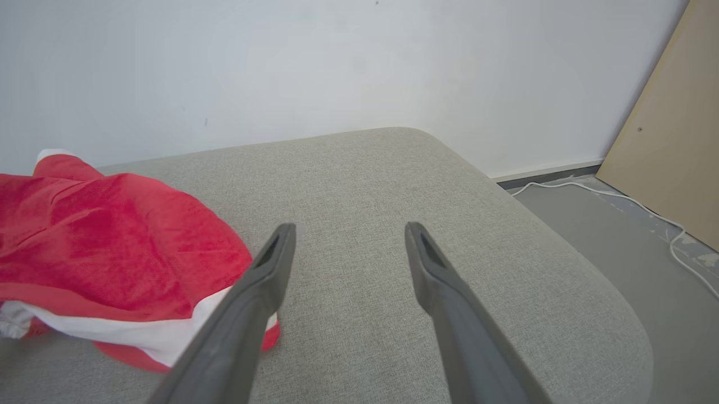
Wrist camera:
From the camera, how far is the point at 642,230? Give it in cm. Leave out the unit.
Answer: 80.9
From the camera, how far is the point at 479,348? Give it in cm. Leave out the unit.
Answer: 6.1
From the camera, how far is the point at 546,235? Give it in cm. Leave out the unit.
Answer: 31.1
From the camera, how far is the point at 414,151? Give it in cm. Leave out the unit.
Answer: 44.0
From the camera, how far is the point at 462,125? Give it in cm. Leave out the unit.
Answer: 74.6
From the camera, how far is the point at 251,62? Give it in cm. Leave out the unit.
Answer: 52.7
